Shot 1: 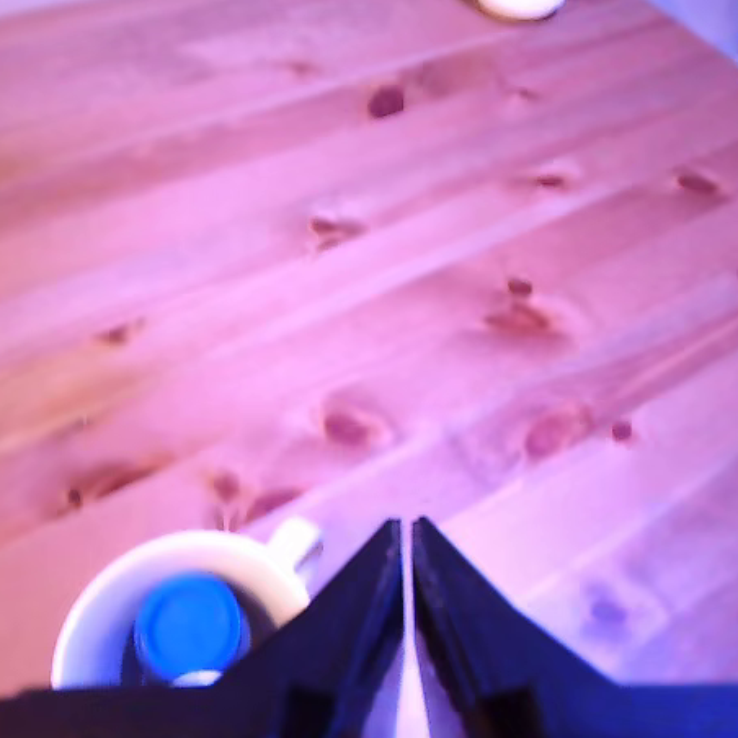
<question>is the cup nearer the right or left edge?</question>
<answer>Left.</answer>
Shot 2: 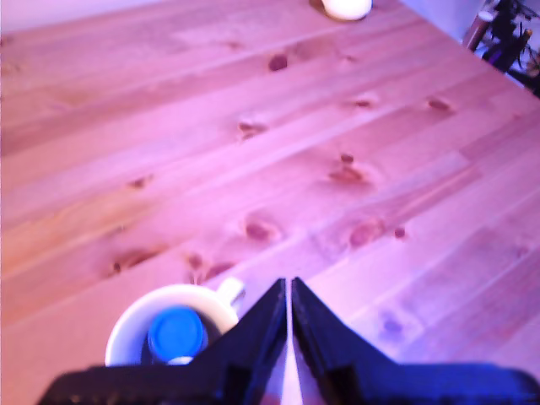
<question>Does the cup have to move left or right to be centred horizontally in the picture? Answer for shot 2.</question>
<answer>Right.</answer>
